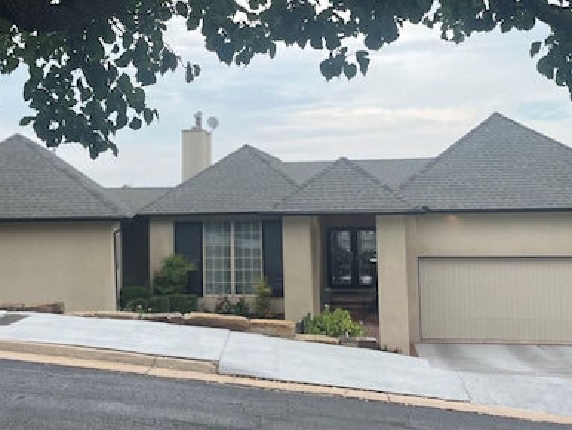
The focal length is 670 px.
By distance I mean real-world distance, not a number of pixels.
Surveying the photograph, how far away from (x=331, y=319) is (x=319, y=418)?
6.05 metres

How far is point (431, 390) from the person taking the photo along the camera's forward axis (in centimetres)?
1043

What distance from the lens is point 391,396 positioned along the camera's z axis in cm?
977

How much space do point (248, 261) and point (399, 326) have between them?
521 cm

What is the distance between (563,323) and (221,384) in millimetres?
11340

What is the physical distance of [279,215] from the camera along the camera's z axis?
57.4ft

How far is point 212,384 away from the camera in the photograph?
9394 mm

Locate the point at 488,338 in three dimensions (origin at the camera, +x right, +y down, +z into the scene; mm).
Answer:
(5187, 3155, 17618)

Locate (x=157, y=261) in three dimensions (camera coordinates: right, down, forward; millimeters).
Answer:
(-3840, 1385, 19969)

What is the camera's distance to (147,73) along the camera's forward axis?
607 cm

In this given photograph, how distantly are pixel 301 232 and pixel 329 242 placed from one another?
455cm

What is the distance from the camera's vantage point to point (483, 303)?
17.7 metres

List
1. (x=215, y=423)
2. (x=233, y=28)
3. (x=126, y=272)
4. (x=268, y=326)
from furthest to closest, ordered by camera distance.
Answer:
1. (x=126, y=272)
2. (x=268, y=326)
3. (x=215, y=423)
4. (x=233, y=28)

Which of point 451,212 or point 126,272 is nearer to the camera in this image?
point 451,212

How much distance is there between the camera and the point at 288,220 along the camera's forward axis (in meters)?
17.4

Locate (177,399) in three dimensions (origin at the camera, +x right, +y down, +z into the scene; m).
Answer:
(-1.39, 2.34, 8.65)

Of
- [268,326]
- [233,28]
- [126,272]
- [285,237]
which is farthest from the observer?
[126,272]

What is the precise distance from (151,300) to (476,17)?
46.6ft

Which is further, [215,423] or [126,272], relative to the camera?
[126,272]

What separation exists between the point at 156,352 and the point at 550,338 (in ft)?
36.6

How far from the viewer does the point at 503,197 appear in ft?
58.5

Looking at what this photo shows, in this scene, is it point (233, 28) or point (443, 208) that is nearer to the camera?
point (233, 28)

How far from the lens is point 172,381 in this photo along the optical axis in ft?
30.9
